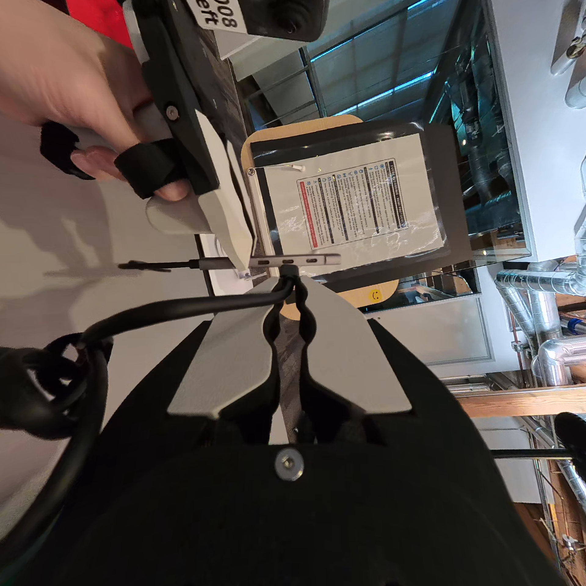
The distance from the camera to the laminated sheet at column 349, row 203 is 43.8 centimeters.
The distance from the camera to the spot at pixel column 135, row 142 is 13.3 centimeters.
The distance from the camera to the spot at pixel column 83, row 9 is 33.1 centimeters.
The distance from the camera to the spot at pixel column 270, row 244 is 42.9 centimeters.
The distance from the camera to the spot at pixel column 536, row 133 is 207.4 centimeters.
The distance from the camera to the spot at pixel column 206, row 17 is 14.8 centimeters.
